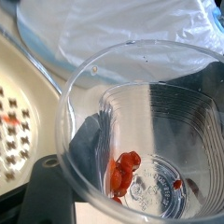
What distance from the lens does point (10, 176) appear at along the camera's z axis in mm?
159

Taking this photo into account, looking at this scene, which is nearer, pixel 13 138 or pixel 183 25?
pixel 13 138

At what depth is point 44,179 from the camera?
6.7 cm

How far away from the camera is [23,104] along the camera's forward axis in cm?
17.9

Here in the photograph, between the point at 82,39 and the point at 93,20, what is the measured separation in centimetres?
3.0

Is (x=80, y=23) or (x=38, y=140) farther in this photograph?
(x=80, y=23)

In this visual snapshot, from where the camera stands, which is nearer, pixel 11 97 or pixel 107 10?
pixel 11 97

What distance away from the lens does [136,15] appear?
0.21 metres

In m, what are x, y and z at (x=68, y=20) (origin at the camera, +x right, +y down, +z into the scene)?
(-0.047, -0.102, 0.233)

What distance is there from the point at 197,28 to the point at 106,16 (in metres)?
0.10

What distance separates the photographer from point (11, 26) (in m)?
0.30

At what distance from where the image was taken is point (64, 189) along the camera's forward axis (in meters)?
0.06

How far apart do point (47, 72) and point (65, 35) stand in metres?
0.10

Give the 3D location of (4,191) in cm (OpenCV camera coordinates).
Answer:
(-7.5, 5.6, 15.3)

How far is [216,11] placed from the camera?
307 mm

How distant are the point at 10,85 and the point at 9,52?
0.03 m

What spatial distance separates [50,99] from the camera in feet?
0.58
